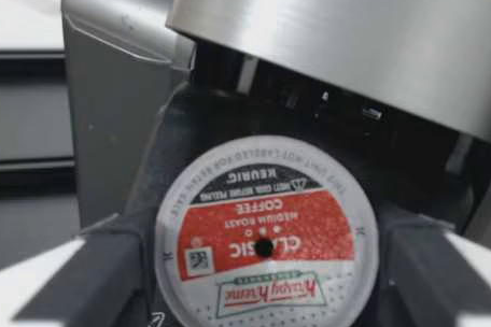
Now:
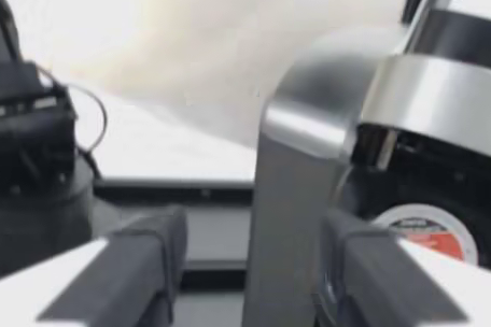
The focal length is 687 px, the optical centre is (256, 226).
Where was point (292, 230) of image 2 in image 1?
[124, 159]
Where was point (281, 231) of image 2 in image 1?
[110, 159]
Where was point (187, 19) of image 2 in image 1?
out of view
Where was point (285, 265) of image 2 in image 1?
[122, 202]
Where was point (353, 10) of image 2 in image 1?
out of view
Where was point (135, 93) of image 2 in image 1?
out of view
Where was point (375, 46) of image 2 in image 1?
out of view
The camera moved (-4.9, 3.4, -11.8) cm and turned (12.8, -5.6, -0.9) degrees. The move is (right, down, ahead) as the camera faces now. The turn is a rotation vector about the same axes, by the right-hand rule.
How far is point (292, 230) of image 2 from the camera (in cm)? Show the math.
Same point in image 1: (124, 159)
Lens distortion: small
Without the rotation = (124, 159) rotated by (-12.8, 5.6, 0.9) degrees = (192, 312)
Disparity in x = 192 - 292 = -100 px
Pixels from centre = 192 - 256 = -64 px
Depth = (focal length · move right - pixels from centre · move ahead) / disparity = (687 · (-4.9) - (-64) · (-11.8)) / (-100) = (-3366.3 - 755.2) / (-100) = -4121.5 / (-100) = 41.2 cm
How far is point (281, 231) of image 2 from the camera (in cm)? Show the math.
Same point in image 1: (110, 159)
Lens distortion: small
Without the rotation = (110, 159) rotated by (-12.8, 5.6, 0.9) degrees = (179, 311)
Disparity in x = 179 - 281 = -102 px
Pixels from centre = 179 - 256 = -77 px
Depth = (focal length · move right - pixels from centre · move ahead) / disparity = (687 · (-4.9) - (-77) · (-11.8)) / (-102) = (-3366.3 - 908.6) / (-102) = -4274.9 / (-102) = 41.9 cm
